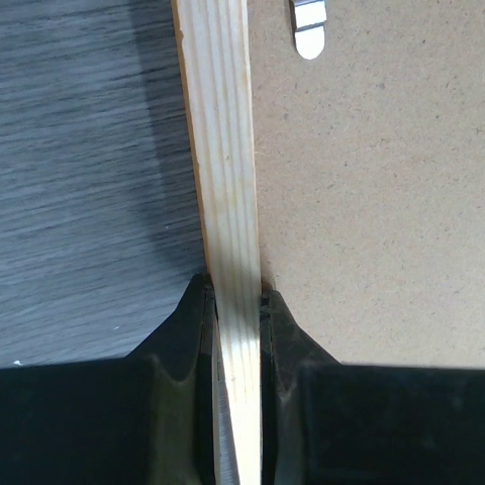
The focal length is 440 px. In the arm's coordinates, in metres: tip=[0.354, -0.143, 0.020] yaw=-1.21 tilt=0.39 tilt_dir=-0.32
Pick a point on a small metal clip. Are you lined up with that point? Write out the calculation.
Small metal clip: at (306, 45)
Where the gripper would land: (240, 285)
Offset right in the picture ≈ 0.017 m
Offset up in the picture ≈ 0.079 m
Picture right, in the arm's axes = (cos(yaw), sin(yaw)) = (cos(-1.21), sin(-1.21)) = (0.353, -0.936)
Picture up, in the arm's axes = (-sin(yaw), cos(yaw)) = (0.936, 0.353)
Move = offset right · picture right + offset up · picture up = 0.017 · (0.353, -0.936) + 0.079 · (0.936, 0.353) = (0.080, 0.012) m
Goal = tip + move = (0.354, -0.143) + (0.080, 0.012) = (0.434, -0.131) m
Length of the move = √(0.080² + 0.012²) = 0.081 m
Lined up (within 0.02 m)? 0.081 ≥ 0.02, so no
